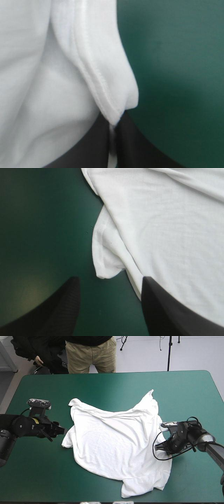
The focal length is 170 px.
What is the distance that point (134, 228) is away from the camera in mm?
310

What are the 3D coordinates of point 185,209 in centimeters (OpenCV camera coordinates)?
(13.7, -6.2, 31.7)

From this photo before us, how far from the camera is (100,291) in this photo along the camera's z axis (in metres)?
0.295

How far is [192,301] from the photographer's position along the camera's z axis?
0.297 meters

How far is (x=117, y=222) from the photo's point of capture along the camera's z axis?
308mm

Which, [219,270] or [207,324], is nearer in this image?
[207,324]

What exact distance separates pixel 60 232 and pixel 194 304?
261 millimetres

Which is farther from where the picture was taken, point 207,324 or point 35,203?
point 35,203

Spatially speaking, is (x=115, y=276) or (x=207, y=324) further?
(x=115, y=276)

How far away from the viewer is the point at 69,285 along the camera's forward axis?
101mm

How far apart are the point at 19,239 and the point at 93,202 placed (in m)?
0.144

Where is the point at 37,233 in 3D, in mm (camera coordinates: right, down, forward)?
(-128, -17, 305)

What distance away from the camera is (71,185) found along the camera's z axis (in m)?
0.318

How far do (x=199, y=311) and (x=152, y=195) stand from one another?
218mm

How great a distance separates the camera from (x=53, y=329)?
0.226ft

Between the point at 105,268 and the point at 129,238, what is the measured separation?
0.220ft

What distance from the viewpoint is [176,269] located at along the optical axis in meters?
0.303

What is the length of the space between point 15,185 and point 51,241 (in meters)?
0.123

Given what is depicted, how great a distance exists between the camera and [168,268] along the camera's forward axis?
30.3cm

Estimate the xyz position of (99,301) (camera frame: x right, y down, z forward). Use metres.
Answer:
(-0.019, 0.098, 0.293)

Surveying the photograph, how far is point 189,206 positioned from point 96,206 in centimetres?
16.9
